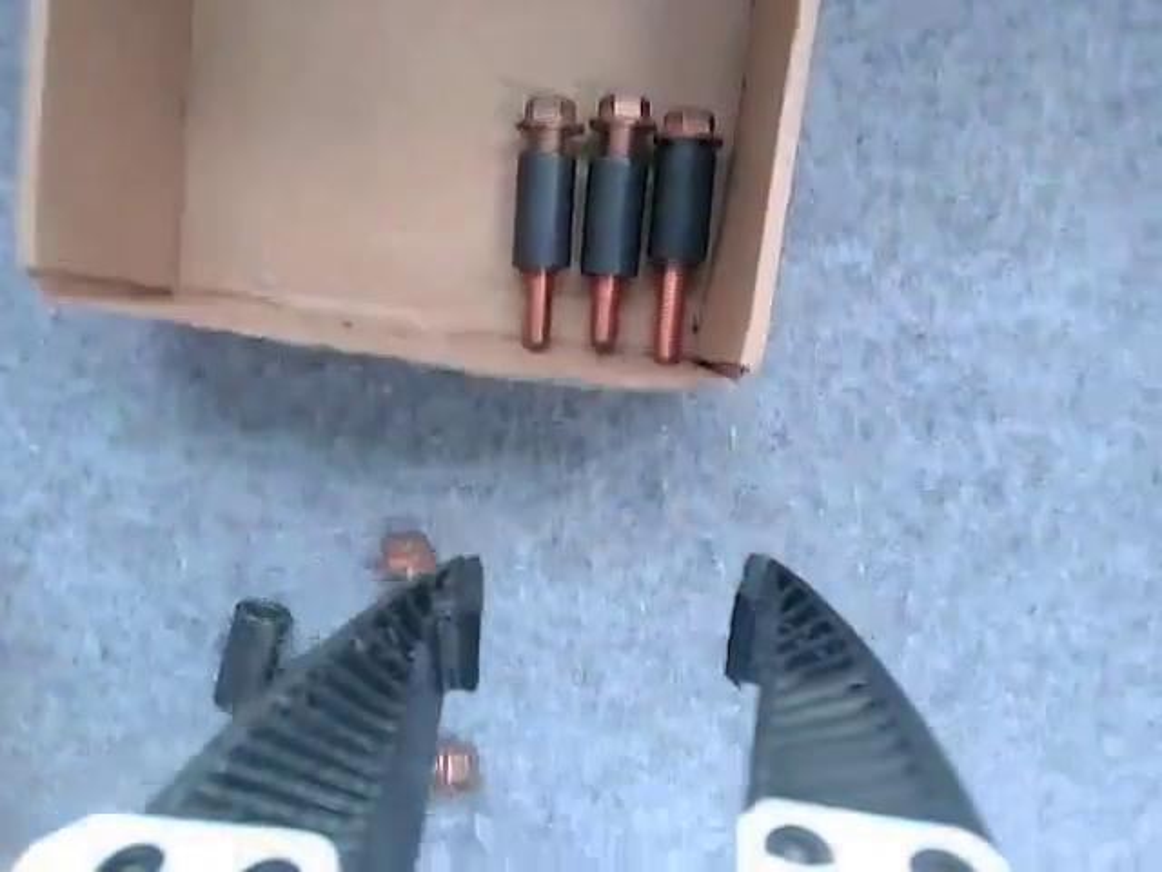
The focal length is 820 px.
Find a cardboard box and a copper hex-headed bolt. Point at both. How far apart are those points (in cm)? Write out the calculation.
Cardboard box: at (287, 171), depth ≈ 26.6 cm
Copper hex-headed bolt: at (547, 177), depth ≈ 23.9 cm
Gap in the image plane ≈ 8.6 cm
Depth gap = 26.6 - 23.9 = 2.7 cm
Total distance = sqrt(gap in the image plane^2 + depth gap^2) = sqrt(8.6^2 + 2.7^2) = 9.0 cm
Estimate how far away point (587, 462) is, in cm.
26.9
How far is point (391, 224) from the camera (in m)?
0.27
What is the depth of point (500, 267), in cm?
26.4
